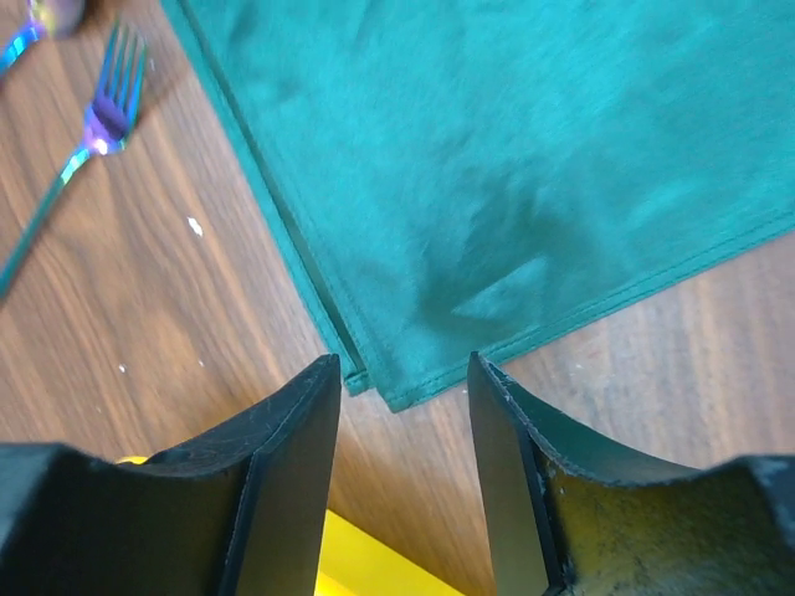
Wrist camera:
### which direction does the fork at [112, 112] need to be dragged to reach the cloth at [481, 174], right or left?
right

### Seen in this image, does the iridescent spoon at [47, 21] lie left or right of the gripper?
left

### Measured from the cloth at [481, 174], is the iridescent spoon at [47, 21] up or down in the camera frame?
up

